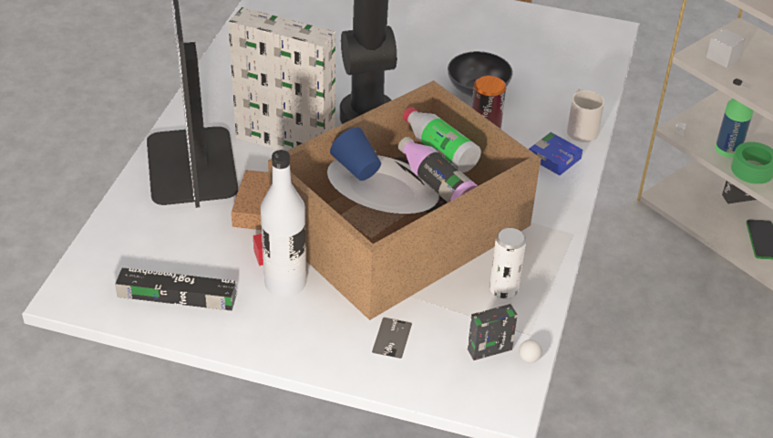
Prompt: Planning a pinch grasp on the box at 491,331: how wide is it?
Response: I'd say 0.08 metres.

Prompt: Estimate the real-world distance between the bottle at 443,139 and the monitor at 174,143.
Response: 0.58 metres

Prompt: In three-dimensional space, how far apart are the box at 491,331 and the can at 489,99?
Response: Straight line: 0.59 metres.

